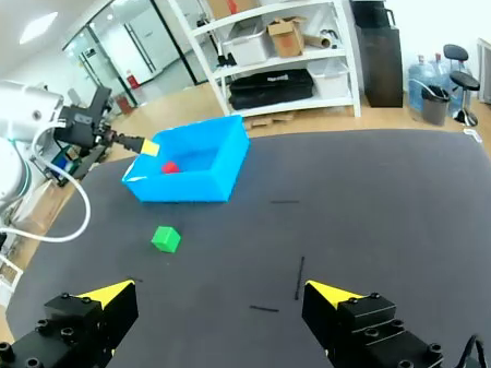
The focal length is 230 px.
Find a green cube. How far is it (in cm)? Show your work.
Location: (166, 239)
Edge pixels: (154, 232), (179, 245)
Apparent size = √((179 - 154)² + (245 - 232)²) = 28 px
Actual size ≈ 4.6 cm
Depth = focal length × actual size / apparent size = 230 × 4.6 / 28 = 37.8 cm
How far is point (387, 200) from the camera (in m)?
0.27
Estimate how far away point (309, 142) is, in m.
0.41
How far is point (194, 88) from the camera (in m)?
3.31
